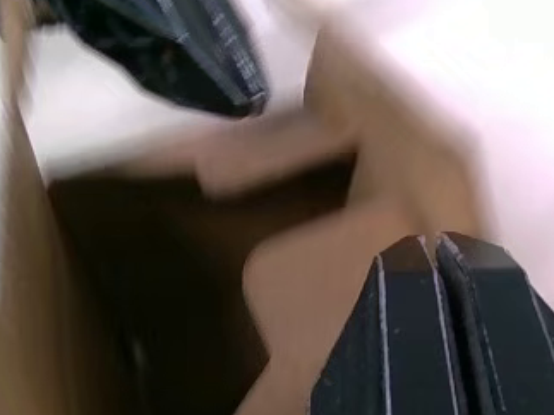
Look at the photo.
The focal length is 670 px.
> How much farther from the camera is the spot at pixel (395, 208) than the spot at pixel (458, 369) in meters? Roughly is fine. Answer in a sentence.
The spot at pixel (395, 208) is more remote from the camera than the spot at pixel (458, 369) by 0.05 m.
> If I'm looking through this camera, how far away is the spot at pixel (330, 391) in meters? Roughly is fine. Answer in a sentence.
The camera is separated from the spot at pixel (330, 391) by 0.06 m.
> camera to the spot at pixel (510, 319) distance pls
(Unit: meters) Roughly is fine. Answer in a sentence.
The distance from the camera to the spot at pixel (510, 319) is 0.07 m.
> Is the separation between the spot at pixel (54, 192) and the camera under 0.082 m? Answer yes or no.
no
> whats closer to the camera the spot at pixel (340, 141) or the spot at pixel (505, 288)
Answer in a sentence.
Of the spot at pixel (340, 141) and the spot at pixel (505, 288), nearest the camera position is the spot at pixel (505, 288).
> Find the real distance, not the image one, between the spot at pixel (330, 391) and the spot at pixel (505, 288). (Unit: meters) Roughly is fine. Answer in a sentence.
The actual distance between the spot at pixel (330, 391) and the spot at pixel (505, 288) is close to 0.02 m.
